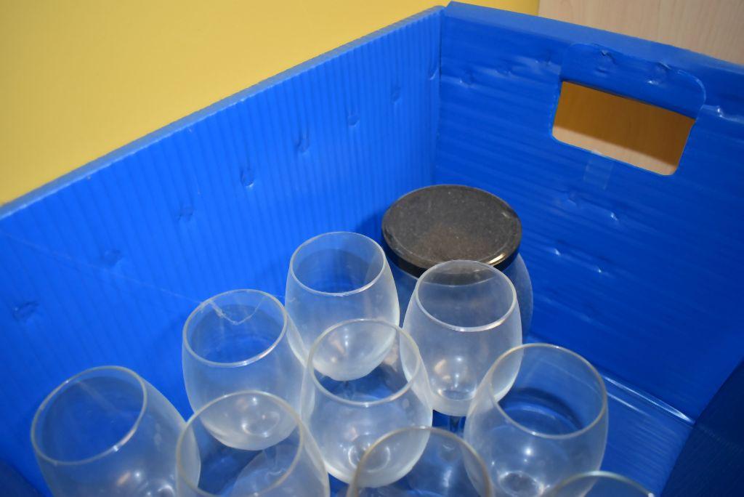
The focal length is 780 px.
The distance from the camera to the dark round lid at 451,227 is 50.4 centimeters.
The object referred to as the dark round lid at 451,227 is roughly 9.0 centimeters long.
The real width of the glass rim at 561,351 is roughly 6.2 centimeters.
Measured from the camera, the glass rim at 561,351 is 41.6 centimeters away.
